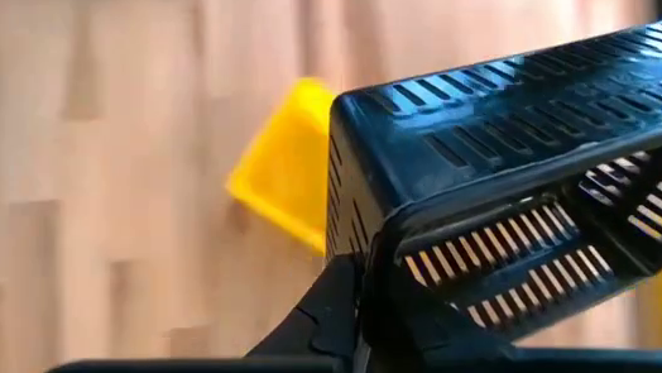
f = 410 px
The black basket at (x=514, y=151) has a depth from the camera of 0.094 metres.
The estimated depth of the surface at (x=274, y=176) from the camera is 0.385 metres.
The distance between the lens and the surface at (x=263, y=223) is 0.381 metres.
